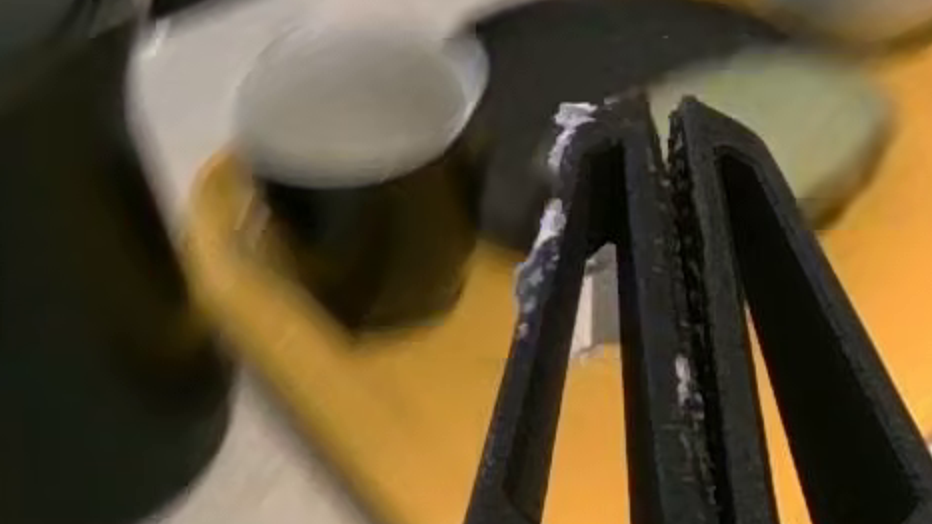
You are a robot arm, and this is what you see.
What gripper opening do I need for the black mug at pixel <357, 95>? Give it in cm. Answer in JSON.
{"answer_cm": 8.5}
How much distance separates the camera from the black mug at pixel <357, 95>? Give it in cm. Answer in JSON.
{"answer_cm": 50.6}
